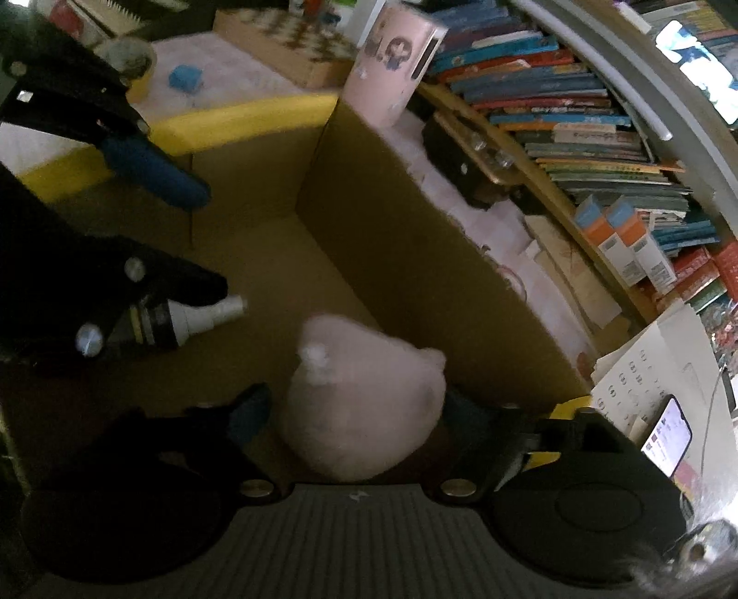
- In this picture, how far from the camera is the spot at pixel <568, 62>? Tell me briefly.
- In this image, the depth of the spot at pixel <568, 62> is roughly 33.2 cm.
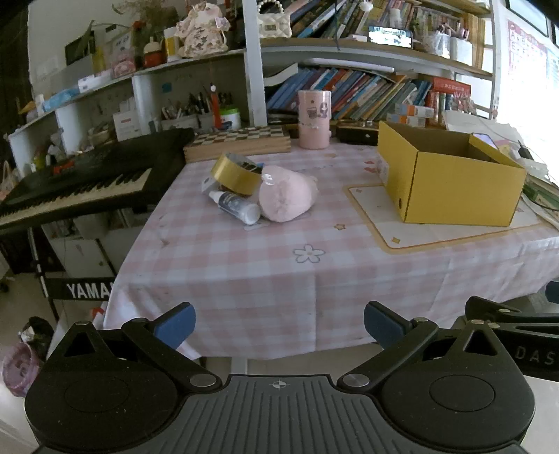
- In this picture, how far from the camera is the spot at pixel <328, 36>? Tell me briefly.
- In this image, the depth of the spot at pixel <328, 36> is roughly 65.2 cm.
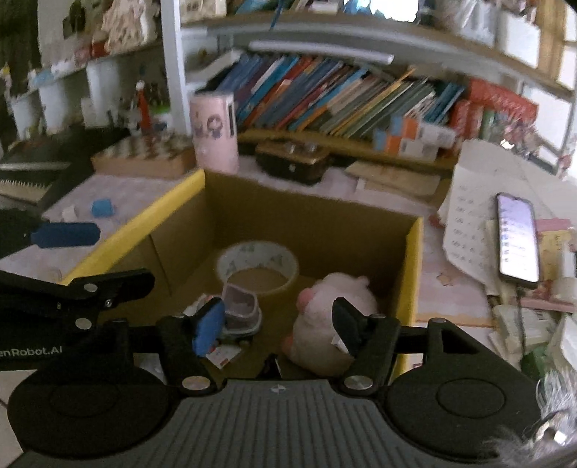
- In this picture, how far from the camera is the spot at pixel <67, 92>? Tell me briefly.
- In this image, the depth of the spot at pixel <67, 92> is roughly 81.1 cm.
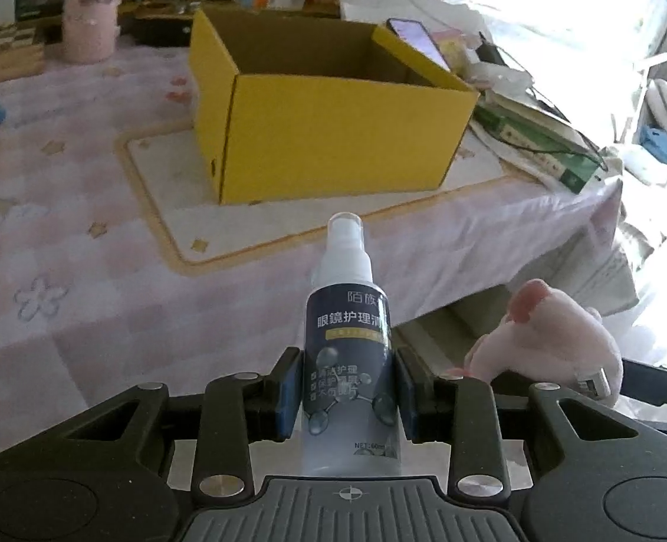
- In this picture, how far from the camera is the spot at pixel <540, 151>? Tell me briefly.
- In this image, the depth of the spot at pixel <540, 151> is roughly 57.0 cm.
